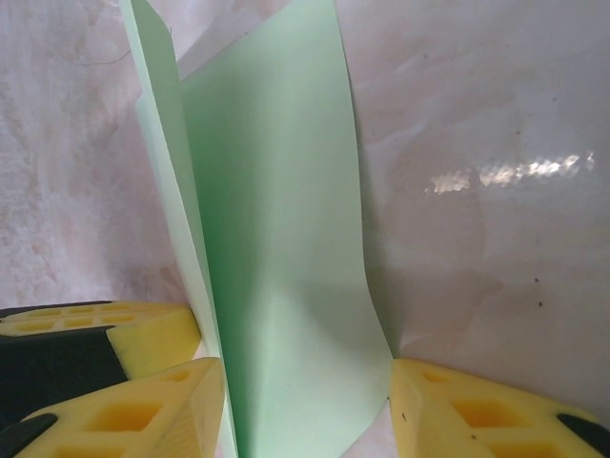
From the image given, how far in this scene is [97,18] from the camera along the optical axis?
153 mm

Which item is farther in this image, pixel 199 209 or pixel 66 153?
pixel 66 153

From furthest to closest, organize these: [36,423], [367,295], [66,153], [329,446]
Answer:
[66,153] → [329,446] → [367,295] → [36,423]

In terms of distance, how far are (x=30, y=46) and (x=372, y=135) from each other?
0.226 m

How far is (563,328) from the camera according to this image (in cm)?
6.7

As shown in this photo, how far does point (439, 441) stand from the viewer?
6.1 centimetres

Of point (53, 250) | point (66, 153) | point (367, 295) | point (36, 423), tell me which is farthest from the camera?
point (53, 250)

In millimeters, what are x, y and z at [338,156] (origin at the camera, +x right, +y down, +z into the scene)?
(8, -18, 91)

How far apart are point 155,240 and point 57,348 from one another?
0.216ft

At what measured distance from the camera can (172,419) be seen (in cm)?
6.2

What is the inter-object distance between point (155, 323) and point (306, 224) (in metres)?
0.064

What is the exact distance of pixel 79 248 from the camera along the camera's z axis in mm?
227

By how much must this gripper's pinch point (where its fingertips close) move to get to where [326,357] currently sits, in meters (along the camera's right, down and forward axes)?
(0.005, 0.000, 0.015)

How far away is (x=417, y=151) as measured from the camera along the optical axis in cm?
7.8

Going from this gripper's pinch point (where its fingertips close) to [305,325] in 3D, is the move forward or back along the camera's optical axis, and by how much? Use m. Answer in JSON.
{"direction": "forward", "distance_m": 0.018}

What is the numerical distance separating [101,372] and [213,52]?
9.9cm

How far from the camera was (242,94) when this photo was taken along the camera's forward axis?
0.356 feet

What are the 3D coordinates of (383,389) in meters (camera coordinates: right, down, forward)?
(0.020, 0.041, 0.097)

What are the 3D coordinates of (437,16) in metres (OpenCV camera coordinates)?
(0.025, -0.041, 0.070)

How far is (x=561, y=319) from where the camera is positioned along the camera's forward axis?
67mm

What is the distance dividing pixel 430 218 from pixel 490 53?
0.106 ft

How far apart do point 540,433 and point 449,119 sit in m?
0.056

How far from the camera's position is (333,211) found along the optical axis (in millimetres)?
96

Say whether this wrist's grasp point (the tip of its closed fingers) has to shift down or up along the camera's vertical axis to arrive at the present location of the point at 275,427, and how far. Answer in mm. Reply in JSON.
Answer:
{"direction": "down", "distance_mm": 33}

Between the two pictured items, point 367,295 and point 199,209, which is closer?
point 367,295

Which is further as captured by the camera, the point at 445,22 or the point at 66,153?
the point at 66,153

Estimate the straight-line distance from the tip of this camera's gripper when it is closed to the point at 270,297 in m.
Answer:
0.032
